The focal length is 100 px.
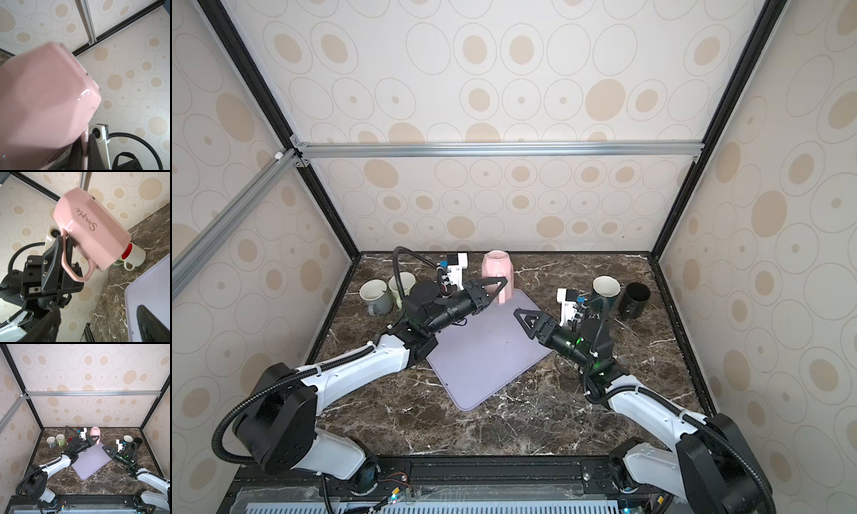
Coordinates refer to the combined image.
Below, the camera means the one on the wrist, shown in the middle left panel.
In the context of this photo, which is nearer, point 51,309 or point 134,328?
point 51,309

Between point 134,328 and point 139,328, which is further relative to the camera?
point 134,328

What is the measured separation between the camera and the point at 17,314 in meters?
0.282

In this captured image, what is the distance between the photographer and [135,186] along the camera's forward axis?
0.435m

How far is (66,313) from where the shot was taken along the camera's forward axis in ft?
2.362

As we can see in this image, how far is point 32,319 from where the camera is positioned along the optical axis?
242 millimetres

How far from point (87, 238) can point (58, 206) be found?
0.057 meters

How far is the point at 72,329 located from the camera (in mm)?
712

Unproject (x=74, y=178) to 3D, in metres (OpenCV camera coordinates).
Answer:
(-0.056, -0.431, 0.567)

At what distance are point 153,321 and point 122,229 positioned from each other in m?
0.109

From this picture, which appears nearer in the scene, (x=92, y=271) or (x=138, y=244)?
(x=92, y=271)

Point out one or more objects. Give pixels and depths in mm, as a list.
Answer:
- handle (65,263): 133 mm

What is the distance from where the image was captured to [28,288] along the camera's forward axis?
6.72 inches

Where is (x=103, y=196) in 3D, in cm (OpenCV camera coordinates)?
(11.7, -35.6, 58.0)

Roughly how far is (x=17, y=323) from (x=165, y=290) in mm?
412

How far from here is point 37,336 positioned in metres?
0.067

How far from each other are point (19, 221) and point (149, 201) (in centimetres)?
84.7

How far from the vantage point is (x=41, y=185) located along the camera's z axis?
76.4 cm
